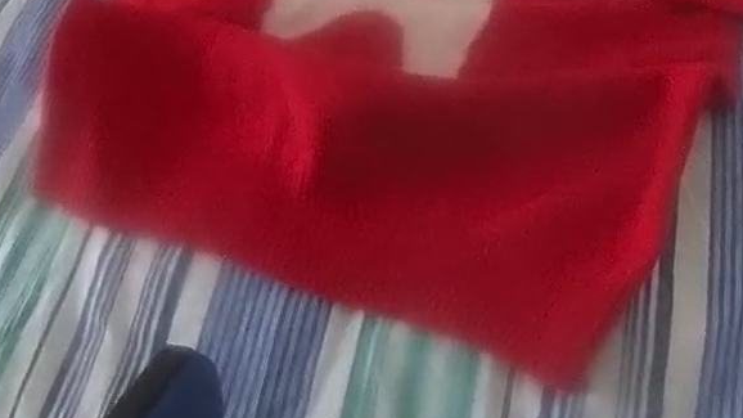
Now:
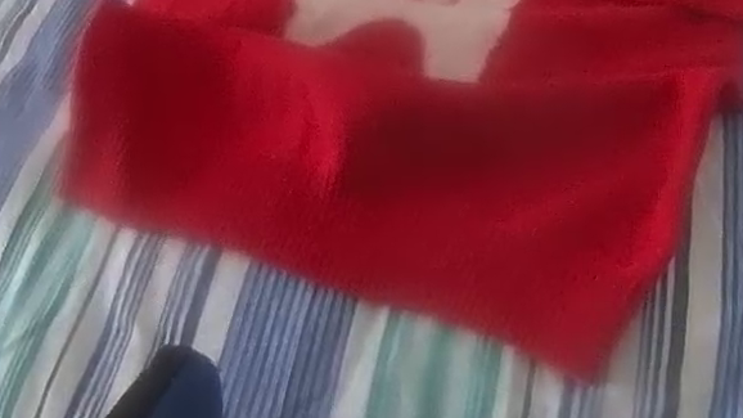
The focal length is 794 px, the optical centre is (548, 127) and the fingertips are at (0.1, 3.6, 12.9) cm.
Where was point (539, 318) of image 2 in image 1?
[519, 324]
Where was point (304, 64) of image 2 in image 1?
[279, 58]
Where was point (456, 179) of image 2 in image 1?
[435, 178]
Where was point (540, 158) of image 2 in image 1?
[521, 157]
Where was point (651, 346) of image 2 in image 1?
[633, 353]
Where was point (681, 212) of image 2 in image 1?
[667, 213]
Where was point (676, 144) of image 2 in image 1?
[663, 142]
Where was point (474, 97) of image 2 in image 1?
[454, 92]
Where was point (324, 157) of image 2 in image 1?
[300, 155]
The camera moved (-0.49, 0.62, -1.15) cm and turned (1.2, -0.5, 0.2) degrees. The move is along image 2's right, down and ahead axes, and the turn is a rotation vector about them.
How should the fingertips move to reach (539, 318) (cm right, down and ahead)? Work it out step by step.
Same point in image 1: (519, 324)
Lens distortion: small
With the camera's turn undone = (519, 324) rotated by (-1.2, 0.5, -0.2) degrees = (527, 342)
Disparity in y = 342 - 318 = 24 px
Pixels from centre = 342 - 127 = 215 px
Depth = (focal length * move down - pixels from centre * move ahead) / disparity = (794 * 0.62 - 215 * (-1.15)) / 24 = (492.28 - (-247.25)) / 24 = 739.53 / 24 = 30.8 cm
Right of the camera: about -0.4 cm
Down from the camera: about 7.6 cm
Offset = (right, down, depth) - fingertips = (-0.4, 7.6, 30.8) - (0.1, 3.6, 12.9) = (-0.5, 4.0, 17.9) cm
Is that point where the fingertips would close? no
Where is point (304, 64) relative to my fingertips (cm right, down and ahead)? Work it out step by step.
Same point in image 1: (279, 58)
Lens distortion: too large to triangulate
Depth by eye: about 34.8 cm
Right of the camera: about -11.1 cm
Down from the camera: about -2.8 cm
Offset = (right, down, depth) - fingertips = (-11.1, -2.8, 34.8) - (0.1, 3.6, 12.9) = (-11.2, -6.4, 21.9) cm
Is that point where the fingertips would close? no
